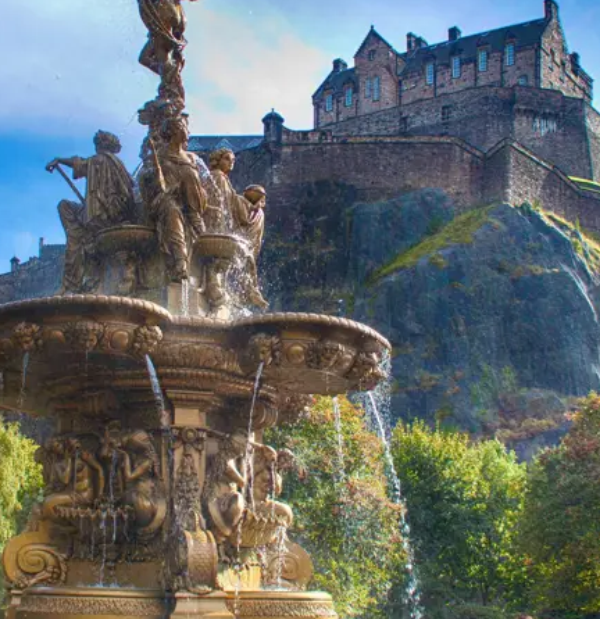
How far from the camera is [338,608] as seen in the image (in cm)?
2690

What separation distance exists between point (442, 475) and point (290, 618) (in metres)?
31.4

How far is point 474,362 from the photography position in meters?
59.8

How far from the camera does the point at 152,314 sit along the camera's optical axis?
9.16m

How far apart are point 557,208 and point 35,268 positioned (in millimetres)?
37620

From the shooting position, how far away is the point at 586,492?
1265 inches

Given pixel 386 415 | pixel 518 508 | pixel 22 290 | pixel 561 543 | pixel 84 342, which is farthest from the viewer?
pixel 22 290

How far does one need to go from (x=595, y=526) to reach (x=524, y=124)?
52.9 m

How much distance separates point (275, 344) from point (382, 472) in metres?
25.7

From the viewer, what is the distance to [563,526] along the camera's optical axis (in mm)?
32476

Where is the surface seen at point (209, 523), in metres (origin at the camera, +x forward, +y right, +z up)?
(9.73, -0.84, -1.99)

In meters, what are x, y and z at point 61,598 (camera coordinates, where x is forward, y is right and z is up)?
(8.92, -2.03, -2.47)

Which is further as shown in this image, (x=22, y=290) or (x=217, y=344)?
(x=22, y=290)

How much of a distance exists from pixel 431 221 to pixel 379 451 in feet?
133

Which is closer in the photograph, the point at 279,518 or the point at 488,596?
the point at 279,518

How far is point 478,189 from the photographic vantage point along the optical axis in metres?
71.7

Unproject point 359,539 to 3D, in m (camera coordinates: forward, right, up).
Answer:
(29.44, 1.64, -6.40)

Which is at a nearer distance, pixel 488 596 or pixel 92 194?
pixel 92 194

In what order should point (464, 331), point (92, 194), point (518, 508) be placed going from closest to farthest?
point (92, 194), point (518, 508), point (464, 331)

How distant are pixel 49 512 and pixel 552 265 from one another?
192 ft

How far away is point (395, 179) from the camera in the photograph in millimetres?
71532

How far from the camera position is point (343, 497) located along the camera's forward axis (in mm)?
28472

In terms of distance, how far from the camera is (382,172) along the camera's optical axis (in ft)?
234
